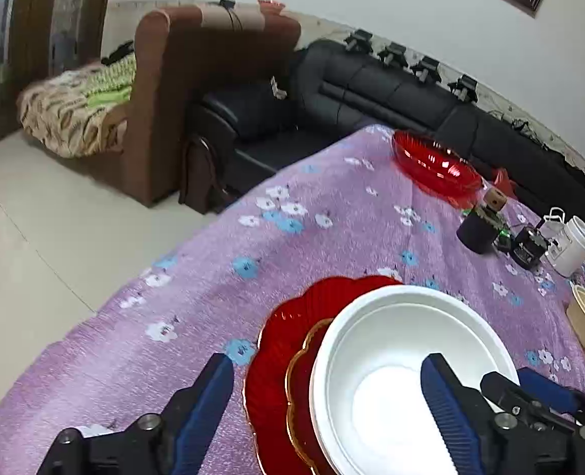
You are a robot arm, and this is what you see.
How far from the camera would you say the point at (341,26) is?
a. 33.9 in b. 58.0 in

b

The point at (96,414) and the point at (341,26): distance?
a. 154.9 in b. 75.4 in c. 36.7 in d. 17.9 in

b

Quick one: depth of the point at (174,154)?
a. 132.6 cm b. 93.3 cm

a

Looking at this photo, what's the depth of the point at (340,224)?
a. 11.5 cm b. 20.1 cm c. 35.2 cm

c

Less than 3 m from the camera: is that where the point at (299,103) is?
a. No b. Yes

b

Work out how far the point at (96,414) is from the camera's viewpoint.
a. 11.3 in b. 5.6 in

b

